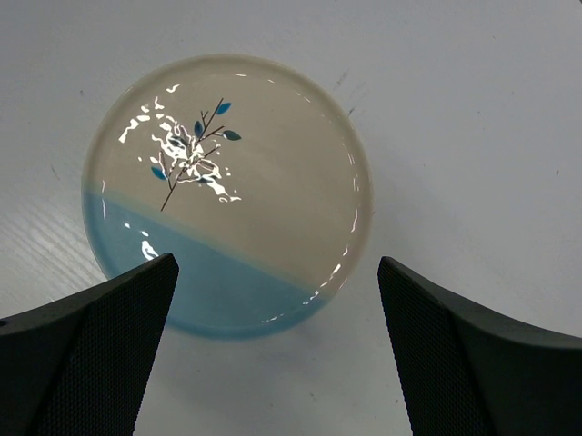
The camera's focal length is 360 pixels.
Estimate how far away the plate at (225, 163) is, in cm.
26.4
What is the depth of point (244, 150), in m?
0.265
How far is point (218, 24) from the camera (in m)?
0.262
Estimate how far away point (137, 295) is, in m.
0.113
